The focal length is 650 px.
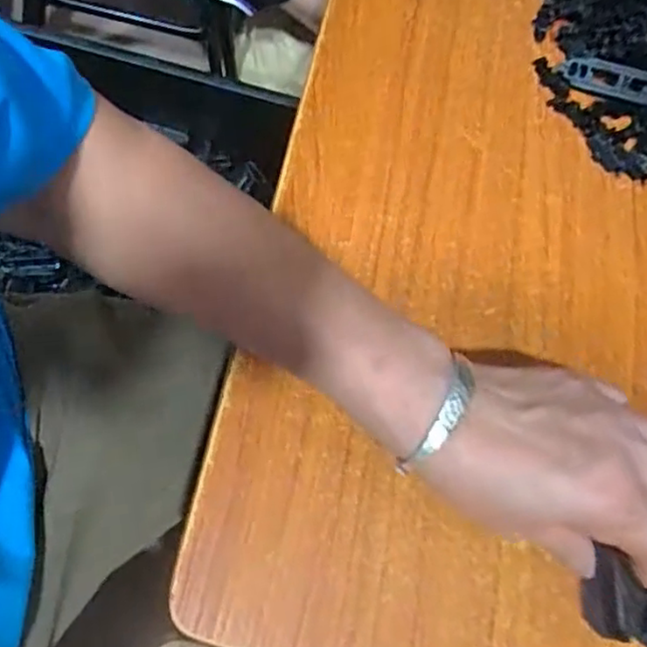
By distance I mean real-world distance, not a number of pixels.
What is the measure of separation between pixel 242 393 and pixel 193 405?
84 millimetres

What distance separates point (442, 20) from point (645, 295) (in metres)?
0.24

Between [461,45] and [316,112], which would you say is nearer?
[316,112]

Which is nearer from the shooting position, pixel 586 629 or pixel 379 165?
pixel 586 629

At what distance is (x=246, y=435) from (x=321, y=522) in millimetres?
58

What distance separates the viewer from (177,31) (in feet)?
2.97

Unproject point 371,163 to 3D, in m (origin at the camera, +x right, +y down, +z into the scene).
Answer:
(0.030, -0.108, 0.437)

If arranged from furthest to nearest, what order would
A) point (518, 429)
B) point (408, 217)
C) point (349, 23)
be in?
point (349, 23), point (408, 217), point (518, 429)

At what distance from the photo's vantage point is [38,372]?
41.4 centimetres

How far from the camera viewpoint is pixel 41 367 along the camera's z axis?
0.41 meters

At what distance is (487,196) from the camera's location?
1.469 feet

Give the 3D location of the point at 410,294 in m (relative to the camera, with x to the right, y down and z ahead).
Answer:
(0.051, -0.020, 0.416)

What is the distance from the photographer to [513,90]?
1.588ft

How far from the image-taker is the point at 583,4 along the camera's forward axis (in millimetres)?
497

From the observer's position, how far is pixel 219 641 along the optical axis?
0.33 meters

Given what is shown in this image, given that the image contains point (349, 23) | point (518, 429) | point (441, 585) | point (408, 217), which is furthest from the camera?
point (349, 23)

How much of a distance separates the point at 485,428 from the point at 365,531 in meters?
0.10

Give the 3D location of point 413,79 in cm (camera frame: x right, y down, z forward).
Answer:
(6.3, -17.7, 47.2)

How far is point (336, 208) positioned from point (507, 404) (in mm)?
165

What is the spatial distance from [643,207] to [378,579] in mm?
303

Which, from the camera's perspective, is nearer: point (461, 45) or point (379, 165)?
point (379, 165)

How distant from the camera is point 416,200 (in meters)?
0.43

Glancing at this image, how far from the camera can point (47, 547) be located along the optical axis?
1.338 feet
